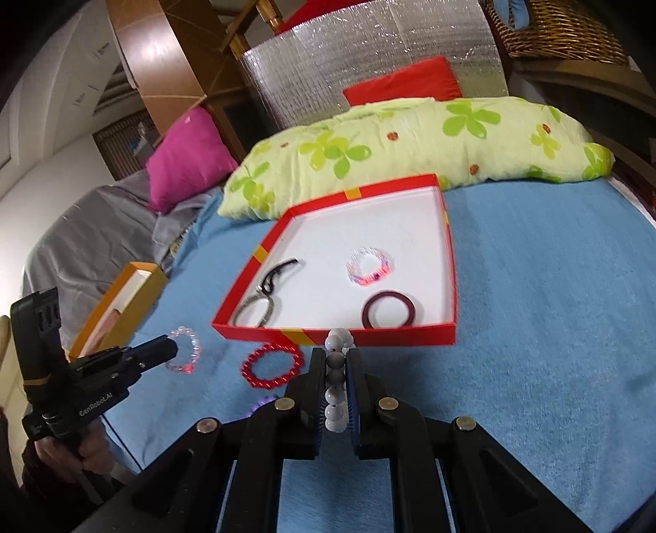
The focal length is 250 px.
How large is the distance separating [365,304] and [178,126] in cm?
101.4

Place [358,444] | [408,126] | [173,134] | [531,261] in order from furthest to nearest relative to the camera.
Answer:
[173,134] > [408,126] > [531,261] > [358,444]

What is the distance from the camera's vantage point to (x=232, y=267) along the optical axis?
427 millimetres

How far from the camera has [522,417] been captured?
116 millimetres

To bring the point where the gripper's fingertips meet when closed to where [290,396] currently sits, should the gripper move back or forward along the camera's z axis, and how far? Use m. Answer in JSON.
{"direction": "back", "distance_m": 0.040}

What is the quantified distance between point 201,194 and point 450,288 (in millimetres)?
870

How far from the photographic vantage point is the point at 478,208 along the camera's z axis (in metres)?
0.286

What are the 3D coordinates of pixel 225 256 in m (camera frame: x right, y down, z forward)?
(-0.219, -0.067, 0.482)

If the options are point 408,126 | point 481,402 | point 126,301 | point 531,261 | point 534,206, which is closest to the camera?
point 481,402

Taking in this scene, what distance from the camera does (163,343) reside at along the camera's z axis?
0.601 feet

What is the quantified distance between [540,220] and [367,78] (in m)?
0.848

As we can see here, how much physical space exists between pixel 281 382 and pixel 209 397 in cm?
9.8

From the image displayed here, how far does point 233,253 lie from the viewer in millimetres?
472

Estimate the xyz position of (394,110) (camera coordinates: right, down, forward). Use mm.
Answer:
(117, -334, 376)

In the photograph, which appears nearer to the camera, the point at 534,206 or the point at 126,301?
the point at 534,206

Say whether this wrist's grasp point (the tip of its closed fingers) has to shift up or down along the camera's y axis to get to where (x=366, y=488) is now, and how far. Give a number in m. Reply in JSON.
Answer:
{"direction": "down", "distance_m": 0.097}

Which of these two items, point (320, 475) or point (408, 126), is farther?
point (408, 126)

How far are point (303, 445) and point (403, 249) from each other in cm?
24.5

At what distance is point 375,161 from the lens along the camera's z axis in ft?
1.215

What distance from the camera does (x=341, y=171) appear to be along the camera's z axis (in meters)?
0.401

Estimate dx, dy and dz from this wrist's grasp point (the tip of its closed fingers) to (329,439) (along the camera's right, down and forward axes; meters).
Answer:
(-0.003, 0.076, 0.035)

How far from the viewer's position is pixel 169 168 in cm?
69.4

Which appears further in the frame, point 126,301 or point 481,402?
point 126,301

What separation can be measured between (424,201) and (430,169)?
6.2 cm

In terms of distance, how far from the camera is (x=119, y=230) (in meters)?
0.625

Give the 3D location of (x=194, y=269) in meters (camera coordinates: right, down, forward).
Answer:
(-0.315, -0.043, 0.511)

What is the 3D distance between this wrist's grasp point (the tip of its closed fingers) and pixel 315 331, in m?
0.083
